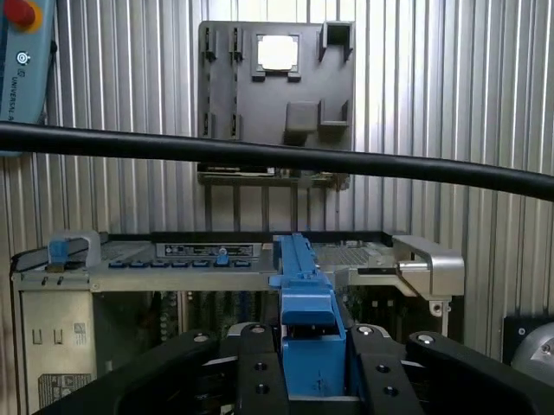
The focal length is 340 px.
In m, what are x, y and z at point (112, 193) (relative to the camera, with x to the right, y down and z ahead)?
(-0.227, -0.025, 0.467)

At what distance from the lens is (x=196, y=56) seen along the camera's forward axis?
0.45 meters

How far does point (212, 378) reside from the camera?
9.9 centimetres

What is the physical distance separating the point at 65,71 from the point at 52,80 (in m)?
0.02

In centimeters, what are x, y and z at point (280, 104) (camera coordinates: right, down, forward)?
(0.5, -14.2, 45.0)

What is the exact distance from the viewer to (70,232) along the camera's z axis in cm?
33.4

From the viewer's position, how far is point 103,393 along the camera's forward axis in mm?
76

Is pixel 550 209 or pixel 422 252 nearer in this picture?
pixel 422 252

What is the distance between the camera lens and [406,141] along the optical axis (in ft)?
1.52

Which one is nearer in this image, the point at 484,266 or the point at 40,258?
the point at 40,258

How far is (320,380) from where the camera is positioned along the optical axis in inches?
4.34

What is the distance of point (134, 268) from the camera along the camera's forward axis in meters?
0.32

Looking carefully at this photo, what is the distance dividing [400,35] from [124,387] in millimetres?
506

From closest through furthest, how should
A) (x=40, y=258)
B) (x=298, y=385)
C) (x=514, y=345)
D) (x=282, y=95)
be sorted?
(x=298, y=385) → (x=40, y=258) → (x=282, y=95) → (x=514, y=345)

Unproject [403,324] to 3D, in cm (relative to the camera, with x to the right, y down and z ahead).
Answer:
(16.8, 15.0, 44.7)

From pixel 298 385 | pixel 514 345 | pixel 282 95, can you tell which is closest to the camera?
pixel 298 385

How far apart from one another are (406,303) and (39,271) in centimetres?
40.6

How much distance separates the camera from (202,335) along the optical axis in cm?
10.5

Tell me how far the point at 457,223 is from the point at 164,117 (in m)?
0.43

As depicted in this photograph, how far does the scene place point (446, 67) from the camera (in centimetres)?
45.5

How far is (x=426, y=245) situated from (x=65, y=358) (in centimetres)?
37.1

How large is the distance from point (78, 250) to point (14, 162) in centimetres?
22.7
